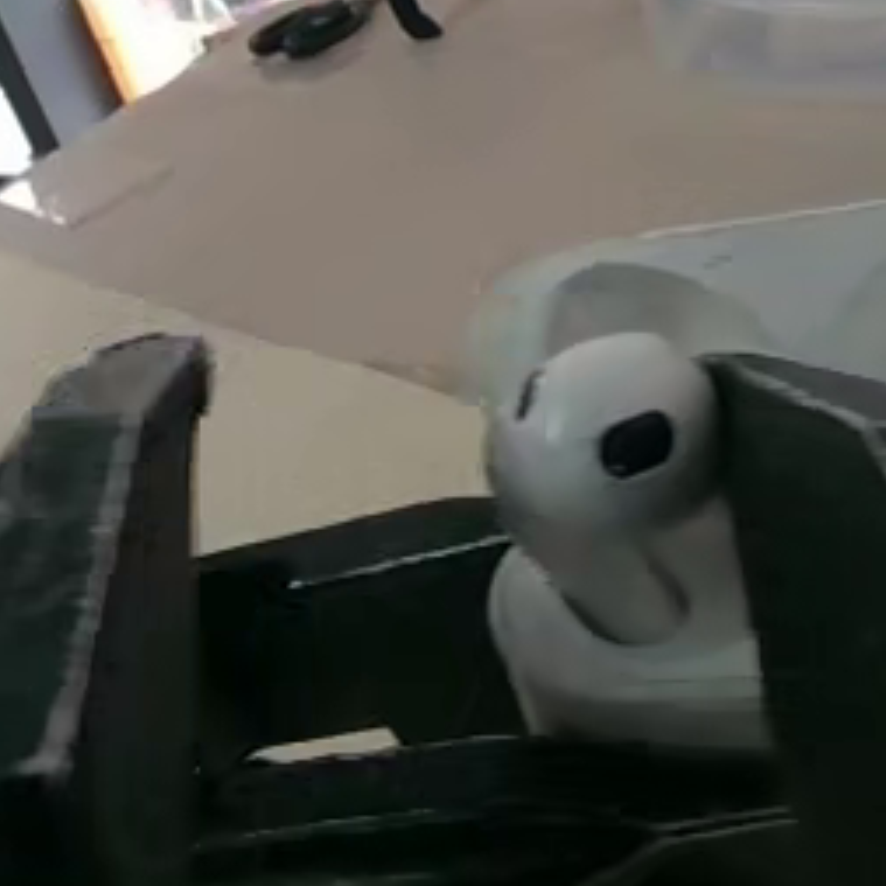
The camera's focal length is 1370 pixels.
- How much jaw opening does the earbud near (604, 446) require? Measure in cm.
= 1.5
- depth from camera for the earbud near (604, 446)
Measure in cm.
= 9.0
